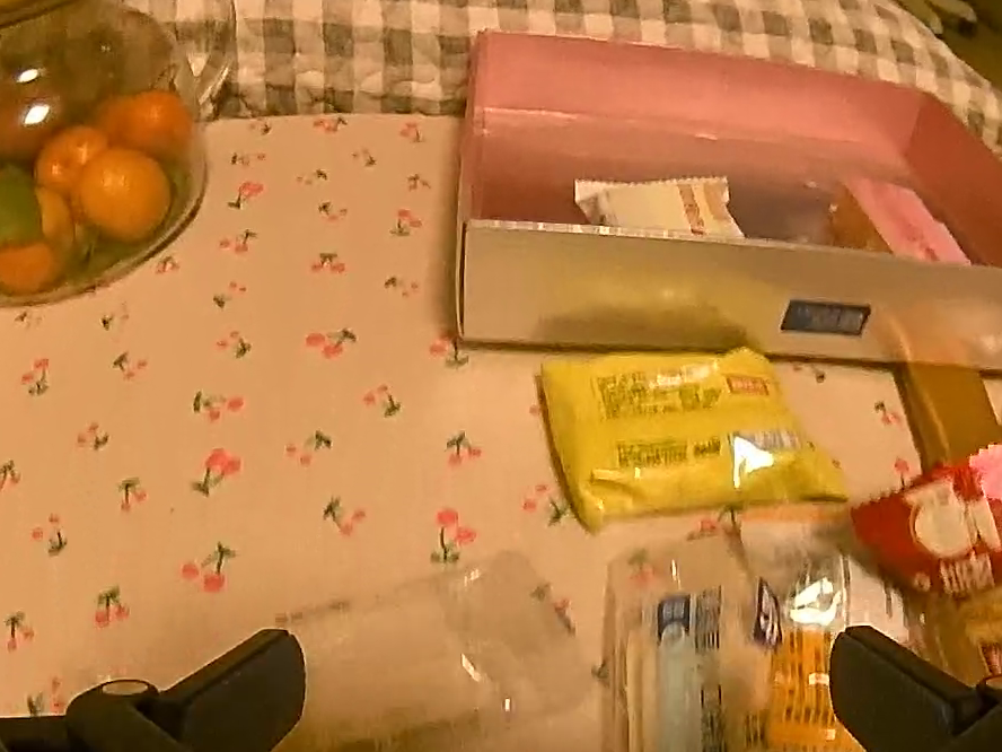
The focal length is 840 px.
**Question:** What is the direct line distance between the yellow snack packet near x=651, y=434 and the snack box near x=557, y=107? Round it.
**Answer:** ~0.24 metres

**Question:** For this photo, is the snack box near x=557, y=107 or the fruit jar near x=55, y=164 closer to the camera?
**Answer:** the fruit jar

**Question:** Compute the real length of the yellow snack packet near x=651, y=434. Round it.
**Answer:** ~0.08 metres

